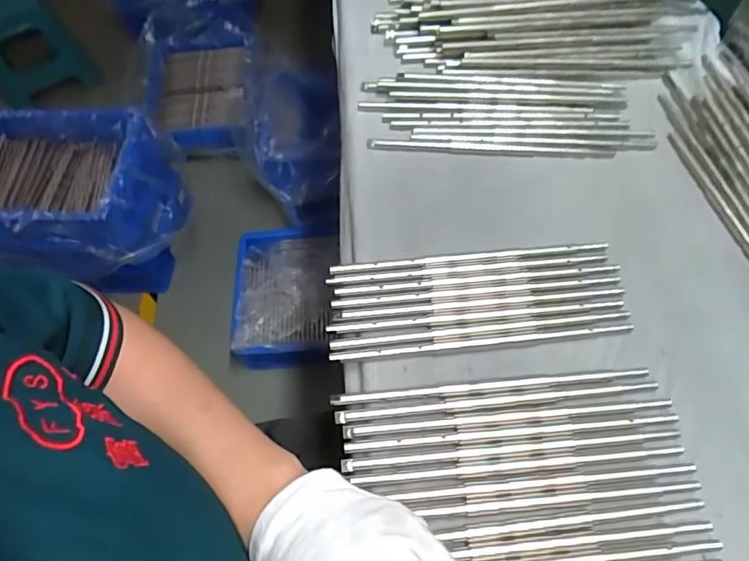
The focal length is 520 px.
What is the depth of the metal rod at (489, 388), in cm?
34.8
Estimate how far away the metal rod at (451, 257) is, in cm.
40.2
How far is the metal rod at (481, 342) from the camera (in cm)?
36.6
